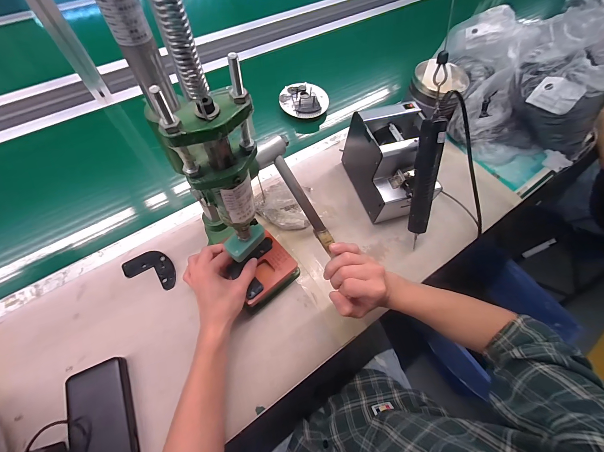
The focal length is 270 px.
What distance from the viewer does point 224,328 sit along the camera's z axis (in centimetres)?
37.4

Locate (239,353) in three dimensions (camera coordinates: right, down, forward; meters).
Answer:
(-0.097, 0.198, 0.415)

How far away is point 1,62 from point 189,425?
2058mm

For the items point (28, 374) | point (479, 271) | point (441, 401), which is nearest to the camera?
point (28, 374)

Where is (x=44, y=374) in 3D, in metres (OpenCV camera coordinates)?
(-0.383, 0.222, 0.399)

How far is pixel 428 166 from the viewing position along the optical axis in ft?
1.472

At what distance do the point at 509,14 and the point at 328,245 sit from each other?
0.754 m

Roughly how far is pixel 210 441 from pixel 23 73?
2.112m

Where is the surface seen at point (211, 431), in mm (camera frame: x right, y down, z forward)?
(-115, 263, 341)

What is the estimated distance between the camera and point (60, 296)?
1.497 ft

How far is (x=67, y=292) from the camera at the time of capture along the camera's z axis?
458mm

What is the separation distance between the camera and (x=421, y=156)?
1.463ft

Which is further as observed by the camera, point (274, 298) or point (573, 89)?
point (573, 89)

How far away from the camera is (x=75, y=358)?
41.5 centimetres

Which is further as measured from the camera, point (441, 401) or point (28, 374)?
point (441, 401)

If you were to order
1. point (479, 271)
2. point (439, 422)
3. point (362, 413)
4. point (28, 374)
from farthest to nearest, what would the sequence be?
point (479, 271), point (362, 413), point (28, 374), point (439, 422)

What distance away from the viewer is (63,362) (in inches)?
16.10

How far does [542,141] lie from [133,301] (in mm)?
960

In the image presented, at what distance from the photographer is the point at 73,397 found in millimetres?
375

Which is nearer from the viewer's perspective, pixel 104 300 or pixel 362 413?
pixel 104 300

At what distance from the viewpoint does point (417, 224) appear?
500 mm

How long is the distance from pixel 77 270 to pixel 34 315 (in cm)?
8.6

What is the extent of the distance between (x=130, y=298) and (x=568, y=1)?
1.800 meters
